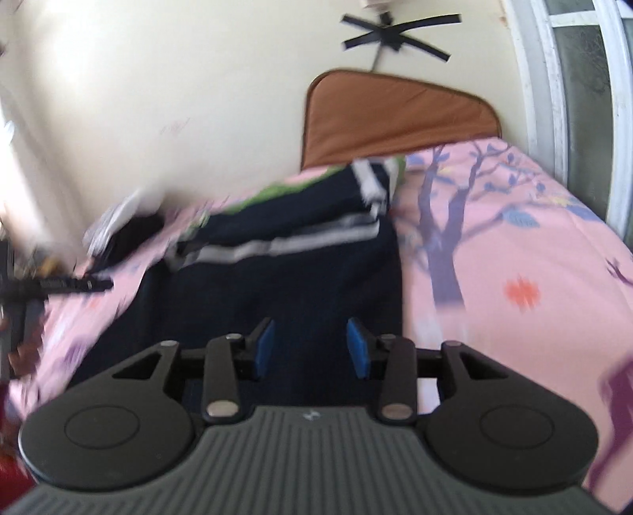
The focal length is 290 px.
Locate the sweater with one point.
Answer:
(285, 273)

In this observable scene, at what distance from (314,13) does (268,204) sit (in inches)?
15.18

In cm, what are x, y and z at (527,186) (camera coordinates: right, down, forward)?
(25.0, -9.0, 27.9)

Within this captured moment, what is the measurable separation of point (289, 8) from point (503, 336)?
1.995 feet

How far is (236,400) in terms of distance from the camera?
0.06 meters

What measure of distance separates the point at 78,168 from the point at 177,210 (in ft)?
1.49

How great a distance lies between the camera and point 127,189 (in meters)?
0.69

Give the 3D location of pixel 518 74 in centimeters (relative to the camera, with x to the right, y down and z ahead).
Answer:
(36.3, -33.9, 35.9)

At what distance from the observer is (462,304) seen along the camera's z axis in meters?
0.19

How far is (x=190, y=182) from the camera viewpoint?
2.086 ft

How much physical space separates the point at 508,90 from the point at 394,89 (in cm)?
22.0

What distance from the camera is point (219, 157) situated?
1.937 ft

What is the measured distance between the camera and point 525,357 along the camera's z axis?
5.66 inches

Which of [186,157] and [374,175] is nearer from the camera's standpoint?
[374,175]

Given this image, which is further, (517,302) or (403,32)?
(403,32)

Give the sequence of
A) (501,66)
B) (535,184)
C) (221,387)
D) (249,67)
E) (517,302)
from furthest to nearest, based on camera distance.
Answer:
(249,67) → (501,66) → (535,184) → (517,302) → (221,387)

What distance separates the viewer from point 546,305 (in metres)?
0.16

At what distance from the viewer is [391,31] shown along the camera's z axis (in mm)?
391
